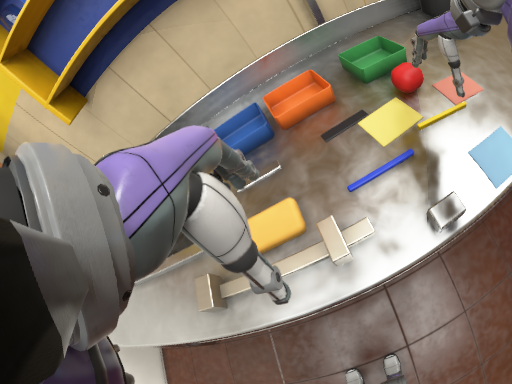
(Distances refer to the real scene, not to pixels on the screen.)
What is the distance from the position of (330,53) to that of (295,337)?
51.96 inches

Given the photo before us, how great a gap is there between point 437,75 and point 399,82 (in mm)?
145

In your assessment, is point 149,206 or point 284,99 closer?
point 149,206

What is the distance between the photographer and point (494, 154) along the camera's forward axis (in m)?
0.222

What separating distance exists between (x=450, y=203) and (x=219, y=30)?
110.0cm

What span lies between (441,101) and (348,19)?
0.457m

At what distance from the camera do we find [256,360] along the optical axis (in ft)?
3.364

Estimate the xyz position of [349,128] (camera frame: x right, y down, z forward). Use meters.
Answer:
(0.202, -0.137, 0.430)

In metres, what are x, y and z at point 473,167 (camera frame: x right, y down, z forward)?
(0.383, -0.043, 0.248)

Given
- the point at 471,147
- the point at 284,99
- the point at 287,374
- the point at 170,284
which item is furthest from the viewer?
the point at 287,374

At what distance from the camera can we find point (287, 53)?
24.51 inches

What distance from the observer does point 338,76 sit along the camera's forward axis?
1.721ft

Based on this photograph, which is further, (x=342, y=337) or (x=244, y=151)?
(x=342, y=337)

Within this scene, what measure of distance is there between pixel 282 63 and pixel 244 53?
0.443 meters

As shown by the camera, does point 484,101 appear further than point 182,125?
No

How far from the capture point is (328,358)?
2.808 feet

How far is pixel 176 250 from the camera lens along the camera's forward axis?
0.526 meters

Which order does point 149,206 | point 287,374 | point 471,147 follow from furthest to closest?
point 287,374 > point 471,147 > point 149,206

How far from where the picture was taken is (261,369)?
0.981m

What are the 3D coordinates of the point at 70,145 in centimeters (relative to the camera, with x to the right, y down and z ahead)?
(-120.3, -30.2, 103.8)

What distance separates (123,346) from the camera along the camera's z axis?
47.5cm

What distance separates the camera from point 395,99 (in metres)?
0.392

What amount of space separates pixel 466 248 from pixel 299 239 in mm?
1077
